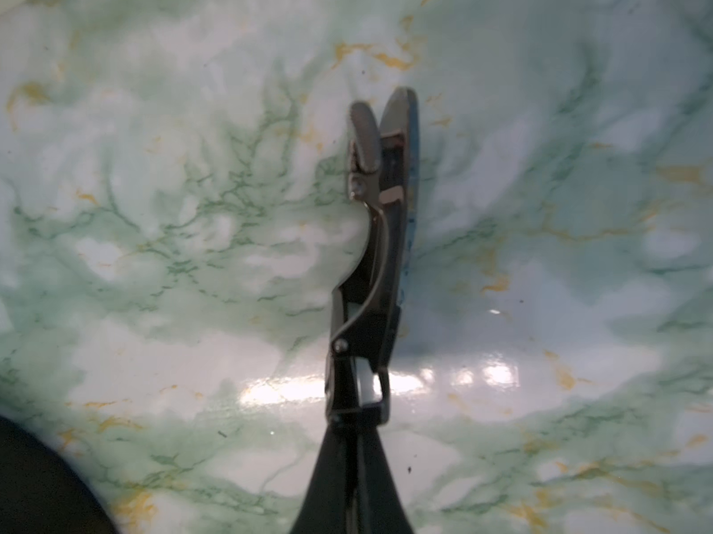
From the viewpoint of this shot, is the point at (604,124) under 20 centimetres away?
a: No
b: Yes
b
Say how far the point at (378,30) is from the point at (604,124).
a: 4.3 centimetres
b: 2.3 centimetres
c: 7.8 centimetres
d: 14.3 centimetres
c
The point at (182,482) further away than the point at (461,370)?
a: Yes
b: No
a
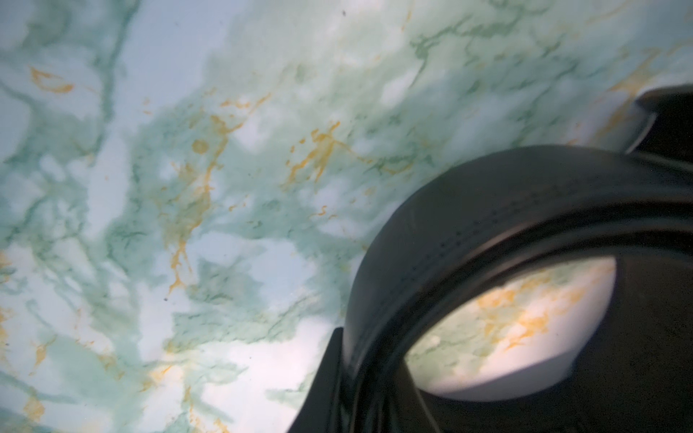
From the viewpoint of this shot, is the point at (153,390) under 26 centimetres away?
a: Yes
b: No
a
Say how far the point at (70,253) is from the point at (153,390).
a: 5.3 centimetres
b: 8.1 centimetres
c: 3.5 centimetres
b
The point at (480,398) further away than the point at (349,418)?
a: No
b: Yes
b
